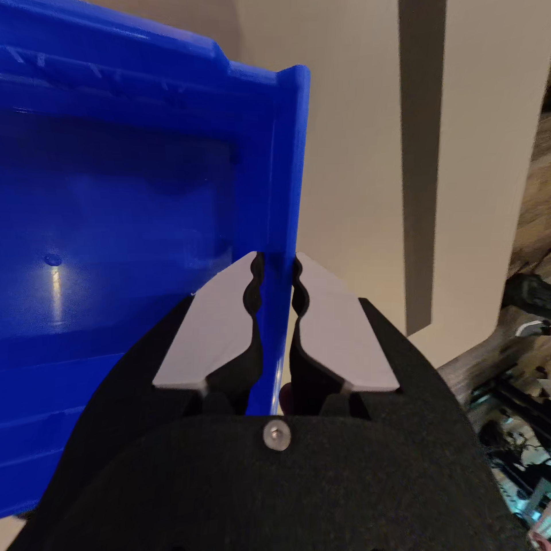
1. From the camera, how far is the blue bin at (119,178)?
around 161 mm
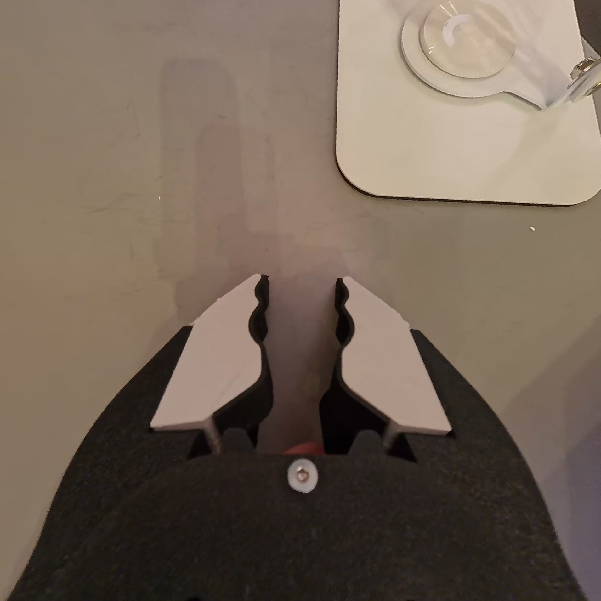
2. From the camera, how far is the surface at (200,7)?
around 183 mm
